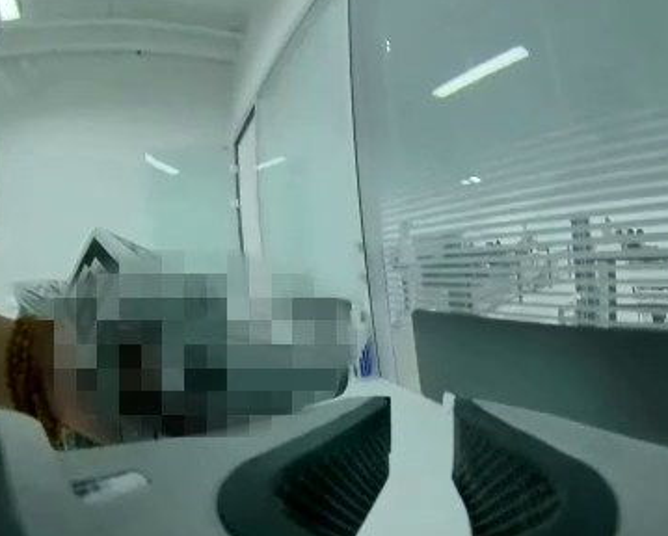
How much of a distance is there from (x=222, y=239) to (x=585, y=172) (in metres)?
2.635

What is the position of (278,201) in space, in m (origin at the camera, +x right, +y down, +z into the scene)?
(-0.305, -0.348, 1.531)

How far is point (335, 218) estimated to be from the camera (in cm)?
99.8

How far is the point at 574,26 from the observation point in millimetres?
265

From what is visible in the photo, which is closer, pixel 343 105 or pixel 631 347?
pixel 631 347

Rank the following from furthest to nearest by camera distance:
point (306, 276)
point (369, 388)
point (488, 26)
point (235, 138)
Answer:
point (235, 138)
point (306, 276)
point (369, 388)
point (488, 26)

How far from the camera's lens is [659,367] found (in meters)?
0.208

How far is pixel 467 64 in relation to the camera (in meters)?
0.473

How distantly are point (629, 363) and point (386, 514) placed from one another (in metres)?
0.442

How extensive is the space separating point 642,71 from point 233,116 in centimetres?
276.3

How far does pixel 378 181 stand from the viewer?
778 millimetres

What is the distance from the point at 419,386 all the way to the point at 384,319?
8.55 inches

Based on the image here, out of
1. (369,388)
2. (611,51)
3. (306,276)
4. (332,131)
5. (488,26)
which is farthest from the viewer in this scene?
(306,276)

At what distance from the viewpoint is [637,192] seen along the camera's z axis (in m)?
0.245

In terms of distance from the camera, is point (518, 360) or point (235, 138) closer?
point (518, 360)

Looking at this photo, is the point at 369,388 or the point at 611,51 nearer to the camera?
the point at 611,51

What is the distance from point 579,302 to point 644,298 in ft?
0.349

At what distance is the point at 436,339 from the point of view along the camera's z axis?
612 mm

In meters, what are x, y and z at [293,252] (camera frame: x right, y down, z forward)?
(-0.197, -0.075, 1.392)

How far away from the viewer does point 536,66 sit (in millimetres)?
346

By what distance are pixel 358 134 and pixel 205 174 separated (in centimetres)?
210.1

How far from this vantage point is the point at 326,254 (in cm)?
108.9

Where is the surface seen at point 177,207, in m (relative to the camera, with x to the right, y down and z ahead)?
(-1.377, -0.500, 2.434)
